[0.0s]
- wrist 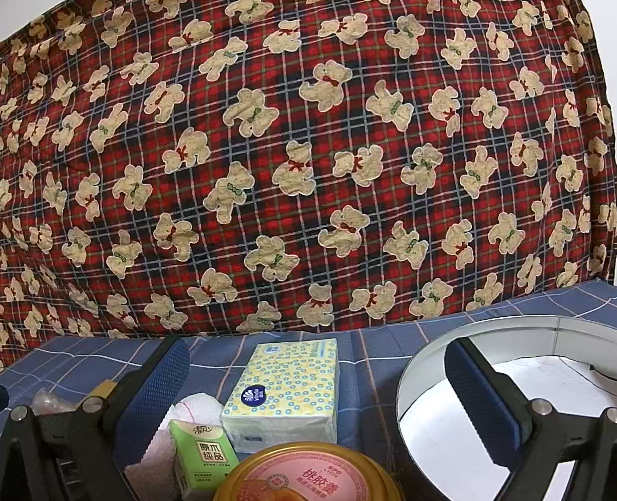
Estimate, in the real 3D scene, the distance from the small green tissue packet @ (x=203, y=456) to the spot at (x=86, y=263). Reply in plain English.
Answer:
Somewhere around 41.6 cm.
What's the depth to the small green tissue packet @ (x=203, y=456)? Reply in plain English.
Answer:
The depth is 18.2 cm.
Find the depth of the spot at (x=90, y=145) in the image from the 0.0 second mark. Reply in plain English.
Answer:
Somewhere near 38.8 cm.
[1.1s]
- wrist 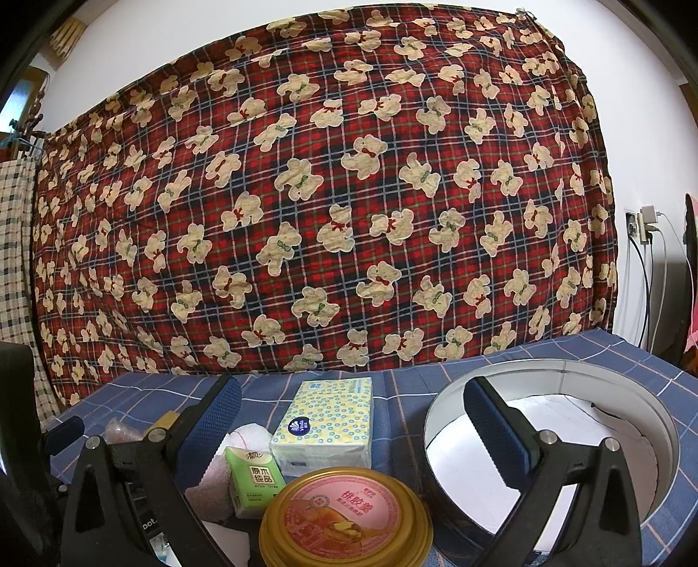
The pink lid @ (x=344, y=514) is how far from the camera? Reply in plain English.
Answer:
Roughly 13.3 cm from the viewpoint.
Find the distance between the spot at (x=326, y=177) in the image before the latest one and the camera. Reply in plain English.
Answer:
That's 41.8 cm.
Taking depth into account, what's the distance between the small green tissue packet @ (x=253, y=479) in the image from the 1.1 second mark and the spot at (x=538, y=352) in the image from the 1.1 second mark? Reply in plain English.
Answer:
About 51.2 cm.
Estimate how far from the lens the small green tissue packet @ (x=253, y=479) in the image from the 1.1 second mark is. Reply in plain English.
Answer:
Close to 17.7 cm.
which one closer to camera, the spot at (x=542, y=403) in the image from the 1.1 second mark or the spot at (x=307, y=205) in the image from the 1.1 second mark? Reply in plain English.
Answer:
The spot at (x=542, y=403) in the image from the 1.1 second mark, I think.
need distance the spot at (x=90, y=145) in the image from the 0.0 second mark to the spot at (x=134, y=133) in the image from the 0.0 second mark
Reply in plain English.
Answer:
~9.3 cm
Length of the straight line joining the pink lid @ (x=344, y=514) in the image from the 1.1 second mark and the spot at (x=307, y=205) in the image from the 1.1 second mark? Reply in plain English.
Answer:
It comes to 39.6 cm.
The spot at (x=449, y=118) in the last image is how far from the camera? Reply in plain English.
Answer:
The depth is 37.8 cm.
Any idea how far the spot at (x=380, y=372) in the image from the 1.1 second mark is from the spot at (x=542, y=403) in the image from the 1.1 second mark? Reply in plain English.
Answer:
Roughly 27.9 cm.
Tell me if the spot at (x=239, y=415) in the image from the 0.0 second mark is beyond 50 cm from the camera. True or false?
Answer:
False
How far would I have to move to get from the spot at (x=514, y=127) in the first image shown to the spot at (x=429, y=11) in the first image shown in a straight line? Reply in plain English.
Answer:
roughly 24.0 cm
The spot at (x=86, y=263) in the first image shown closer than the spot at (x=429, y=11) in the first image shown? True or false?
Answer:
False
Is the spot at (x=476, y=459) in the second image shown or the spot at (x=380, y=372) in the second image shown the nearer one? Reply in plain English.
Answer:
The spot at (x=476, y=459) in the second image shown is closer to the camera.
